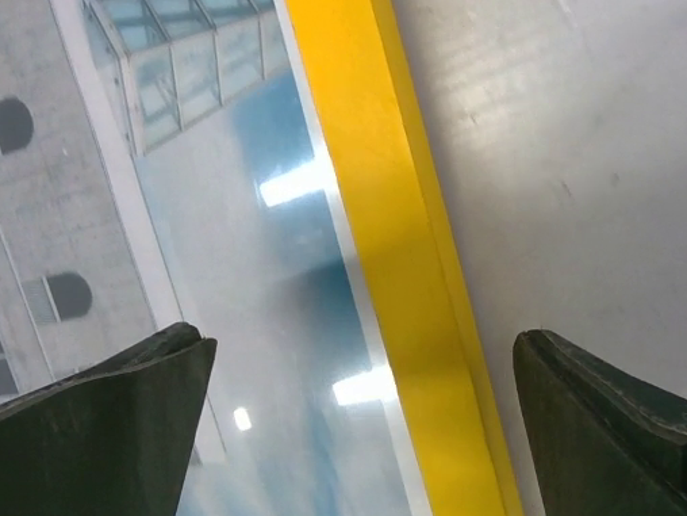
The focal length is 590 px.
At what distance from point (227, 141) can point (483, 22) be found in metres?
0.079

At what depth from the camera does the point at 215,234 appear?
18.4 centimetres

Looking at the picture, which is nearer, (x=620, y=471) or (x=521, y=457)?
(x=620, y=471)

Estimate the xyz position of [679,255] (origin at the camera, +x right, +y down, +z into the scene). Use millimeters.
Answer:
(83, -1, 140)

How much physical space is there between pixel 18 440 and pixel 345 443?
0.123 metres

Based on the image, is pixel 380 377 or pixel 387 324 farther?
pixel 380 377

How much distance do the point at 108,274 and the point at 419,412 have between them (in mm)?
115

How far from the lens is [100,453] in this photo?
0.093m

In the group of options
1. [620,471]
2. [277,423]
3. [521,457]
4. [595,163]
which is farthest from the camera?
[277,423]

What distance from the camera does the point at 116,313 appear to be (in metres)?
0.204

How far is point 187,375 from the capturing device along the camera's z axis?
135 mm

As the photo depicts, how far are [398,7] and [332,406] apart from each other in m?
0.117

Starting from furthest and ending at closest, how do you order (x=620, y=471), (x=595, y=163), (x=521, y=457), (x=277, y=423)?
(x=277, y=423) > (x=521, y=457) > (x=595, y=163) > (x=620, y=471)

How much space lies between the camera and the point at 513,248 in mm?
154

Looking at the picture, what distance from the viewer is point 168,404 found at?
0.404 feet

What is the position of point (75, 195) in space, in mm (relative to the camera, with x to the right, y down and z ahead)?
(-89, -21, 199)

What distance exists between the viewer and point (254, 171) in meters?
0.175

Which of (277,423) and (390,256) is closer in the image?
(390,256)

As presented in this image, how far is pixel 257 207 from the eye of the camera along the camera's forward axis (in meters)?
0.177

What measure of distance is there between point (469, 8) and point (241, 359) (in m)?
0.124

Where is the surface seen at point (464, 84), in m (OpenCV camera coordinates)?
(0.031, -0.044, 0.149)

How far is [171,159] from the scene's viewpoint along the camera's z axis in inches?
7.21

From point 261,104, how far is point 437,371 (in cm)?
8.9
